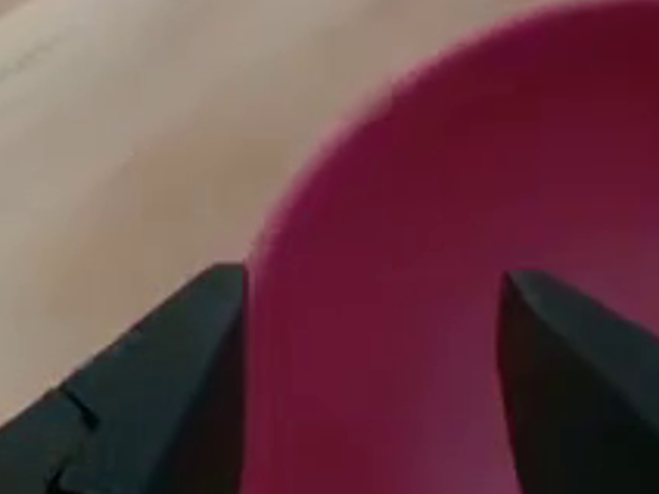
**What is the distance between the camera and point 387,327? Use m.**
Close to 0.218 meters.

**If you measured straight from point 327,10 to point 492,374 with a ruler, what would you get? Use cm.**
About 9.0 centimeters apart.

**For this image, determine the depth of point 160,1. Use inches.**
The camera is 9.1 inches from point 160,1.

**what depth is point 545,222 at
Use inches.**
8.6 inches or so.

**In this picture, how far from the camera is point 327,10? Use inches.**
9.1 inches, roughly.

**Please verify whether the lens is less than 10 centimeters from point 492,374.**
nope

